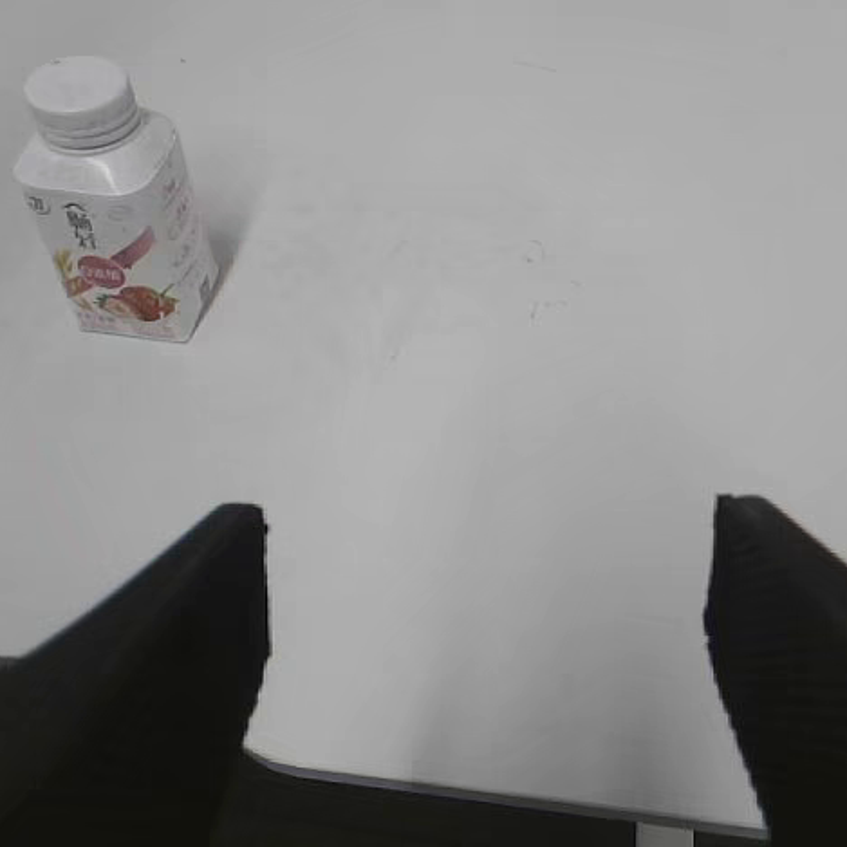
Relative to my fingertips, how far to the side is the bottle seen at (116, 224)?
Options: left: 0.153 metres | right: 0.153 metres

left: 0.153 metres

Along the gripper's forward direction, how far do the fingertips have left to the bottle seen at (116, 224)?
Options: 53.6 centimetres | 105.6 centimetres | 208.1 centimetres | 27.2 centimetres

27.2 centimetres

